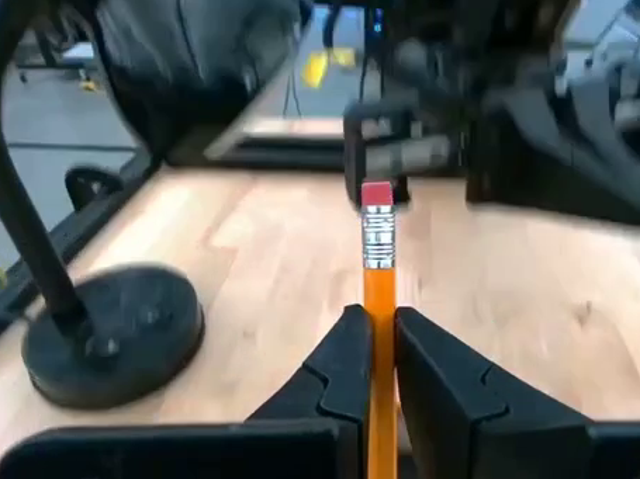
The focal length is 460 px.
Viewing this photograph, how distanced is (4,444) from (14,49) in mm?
239

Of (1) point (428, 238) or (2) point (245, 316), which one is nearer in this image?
(2) point (245, 316)

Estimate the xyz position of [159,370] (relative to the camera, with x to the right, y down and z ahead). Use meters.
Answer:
(-0.110, 0.090, 0.316)

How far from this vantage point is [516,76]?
0.665 feet

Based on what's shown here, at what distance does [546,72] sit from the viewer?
0.21m

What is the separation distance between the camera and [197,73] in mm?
223

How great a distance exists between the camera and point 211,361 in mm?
339

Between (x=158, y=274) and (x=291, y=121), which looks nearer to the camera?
(x=158, y=274)

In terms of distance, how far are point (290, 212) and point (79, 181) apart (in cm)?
24.8

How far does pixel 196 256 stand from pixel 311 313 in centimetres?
13.8

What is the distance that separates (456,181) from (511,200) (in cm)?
33.5

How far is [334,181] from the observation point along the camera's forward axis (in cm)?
54.5

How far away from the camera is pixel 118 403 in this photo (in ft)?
1.02

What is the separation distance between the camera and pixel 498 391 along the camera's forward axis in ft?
0.21

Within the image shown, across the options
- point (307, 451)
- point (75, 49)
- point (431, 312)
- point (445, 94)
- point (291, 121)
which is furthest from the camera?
point (75, 49)

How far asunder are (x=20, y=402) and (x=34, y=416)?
19 mm

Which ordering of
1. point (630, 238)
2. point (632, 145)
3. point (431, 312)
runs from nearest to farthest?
point (632, 145)
point (431, 312)
point (630, 238)

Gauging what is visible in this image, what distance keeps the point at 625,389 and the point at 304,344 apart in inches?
8.88

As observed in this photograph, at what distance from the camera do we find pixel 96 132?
287.7 centimetres

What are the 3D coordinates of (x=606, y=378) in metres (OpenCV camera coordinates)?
(0.200, 0.097, 0.306)

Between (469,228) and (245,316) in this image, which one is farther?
(469,228)

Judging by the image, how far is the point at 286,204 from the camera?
50.9 cm

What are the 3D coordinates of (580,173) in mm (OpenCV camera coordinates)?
(104, -26, 177)
